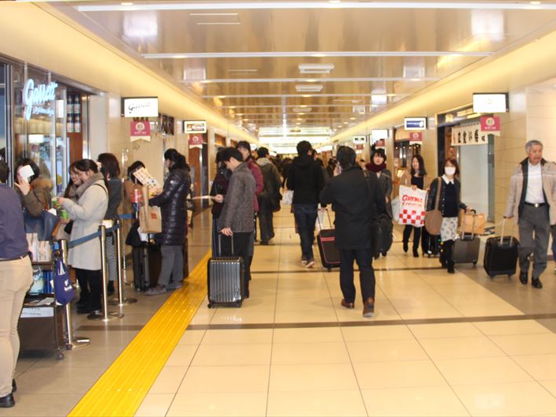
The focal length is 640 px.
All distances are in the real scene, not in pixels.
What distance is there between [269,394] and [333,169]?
15.7 m

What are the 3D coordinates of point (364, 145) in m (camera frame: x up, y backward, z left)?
(2.58, -26.23, -3.54)

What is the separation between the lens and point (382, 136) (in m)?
21.2

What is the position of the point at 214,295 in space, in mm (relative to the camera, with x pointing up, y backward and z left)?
(-897, -6592, 653)

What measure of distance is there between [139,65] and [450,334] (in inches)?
309

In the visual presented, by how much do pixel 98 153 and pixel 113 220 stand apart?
327 centimetres

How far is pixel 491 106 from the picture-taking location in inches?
418

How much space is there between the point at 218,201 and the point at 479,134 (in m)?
5.94

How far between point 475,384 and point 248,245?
127 inches

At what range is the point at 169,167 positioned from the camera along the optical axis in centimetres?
737

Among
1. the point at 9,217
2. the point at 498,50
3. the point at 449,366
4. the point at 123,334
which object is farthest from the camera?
the point at 498,50

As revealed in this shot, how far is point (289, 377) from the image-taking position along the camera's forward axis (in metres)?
4.40

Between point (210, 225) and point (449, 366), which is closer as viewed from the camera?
point (449, 366)

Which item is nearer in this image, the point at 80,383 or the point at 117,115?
the point at 80,383

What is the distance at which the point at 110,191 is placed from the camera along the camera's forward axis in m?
6.93

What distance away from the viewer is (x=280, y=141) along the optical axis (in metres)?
58.1

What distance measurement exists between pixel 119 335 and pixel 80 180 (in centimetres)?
167

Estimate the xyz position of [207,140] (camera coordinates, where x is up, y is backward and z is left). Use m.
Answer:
(2.30, -21.64, 2.41)

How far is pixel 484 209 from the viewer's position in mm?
14489

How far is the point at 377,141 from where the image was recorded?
73.0ft

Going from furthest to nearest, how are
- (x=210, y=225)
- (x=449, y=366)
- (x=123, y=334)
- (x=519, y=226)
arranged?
(x=210, y=225), (x=519, y=226), (x=123, y=334), (x=449, y=366)

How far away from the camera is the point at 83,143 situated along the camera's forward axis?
951cm

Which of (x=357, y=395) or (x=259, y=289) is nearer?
(x=357, y=395)
